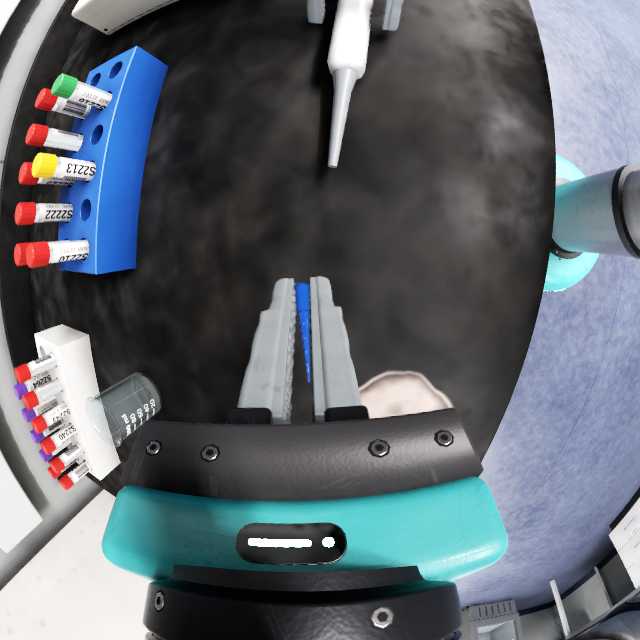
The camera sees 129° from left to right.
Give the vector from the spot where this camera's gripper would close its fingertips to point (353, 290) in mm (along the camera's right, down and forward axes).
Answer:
(34, -3, 30)

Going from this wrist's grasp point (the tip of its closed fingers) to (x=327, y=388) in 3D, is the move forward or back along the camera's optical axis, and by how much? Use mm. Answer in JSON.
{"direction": "back", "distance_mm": 82}

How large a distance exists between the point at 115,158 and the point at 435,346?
0.30 metres

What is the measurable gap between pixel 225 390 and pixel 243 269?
0.360 ft

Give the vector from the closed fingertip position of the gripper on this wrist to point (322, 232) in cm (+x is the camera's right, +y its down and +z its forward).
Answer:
(1.2, -4.4, 2.4)

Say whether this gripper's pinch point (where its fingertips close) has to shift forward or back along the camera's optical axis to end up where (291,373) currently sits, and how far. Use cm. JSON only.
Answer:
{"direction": "back", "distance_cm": 5.6}

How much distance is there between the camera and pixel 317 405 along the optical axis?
0.265 feet

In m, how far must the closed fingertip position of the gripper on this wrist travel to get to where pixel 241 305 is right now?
0.07

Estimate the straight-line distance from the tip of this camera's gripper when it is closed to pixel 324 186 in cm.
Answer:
7.8

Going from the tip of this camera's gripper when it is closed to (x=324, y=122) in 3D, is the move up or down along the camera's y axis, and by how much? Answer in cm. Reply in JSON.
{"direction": "up", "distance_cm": 12.5}

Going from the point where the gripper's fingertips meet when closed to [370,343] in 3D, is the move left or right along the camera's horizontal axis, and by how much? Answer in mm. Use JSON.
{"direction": "right", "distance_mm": 47}

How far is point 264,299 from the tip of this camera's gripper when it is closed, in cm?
5.5

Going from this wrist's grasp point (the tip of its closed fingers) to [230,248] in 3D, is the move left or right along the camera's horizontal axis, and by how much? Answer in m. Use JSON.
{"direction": "left", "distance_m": 0.059}

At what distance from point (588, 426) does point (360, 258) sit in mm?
1645

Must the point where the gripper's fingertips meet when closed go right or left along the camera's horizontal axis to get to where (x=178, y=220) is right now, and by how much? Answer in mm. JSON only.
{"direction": "left", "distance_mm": 109}

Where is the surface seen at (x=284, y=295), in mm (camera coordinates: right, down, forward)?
(-18, -12, 143)

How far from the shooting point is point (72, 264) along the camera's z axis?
0.19 metres

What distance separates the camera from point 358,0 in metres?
0.11

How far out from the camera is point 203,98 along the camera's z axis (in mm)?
178

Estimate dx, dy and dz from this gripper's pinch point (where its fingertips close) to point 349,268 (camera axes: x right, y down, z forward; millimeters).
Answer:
(31, -18, 27)
